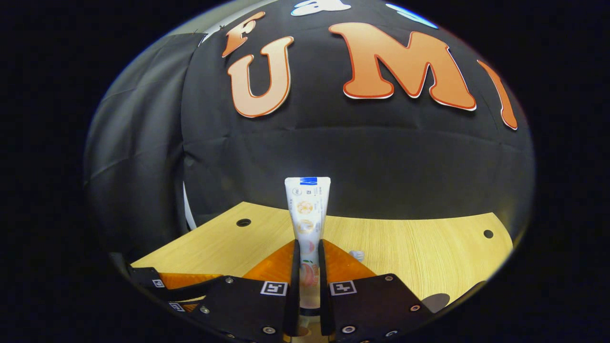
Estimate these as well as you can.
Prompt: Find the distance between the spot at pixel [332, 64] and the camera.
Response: Estimated at 10.5 in.

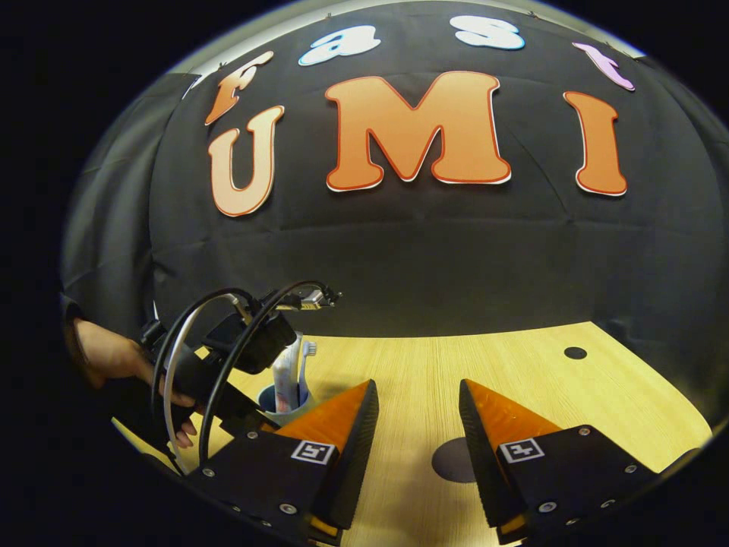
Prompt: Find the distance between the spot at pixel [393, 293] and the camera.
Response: Estimated at 20.0 in.

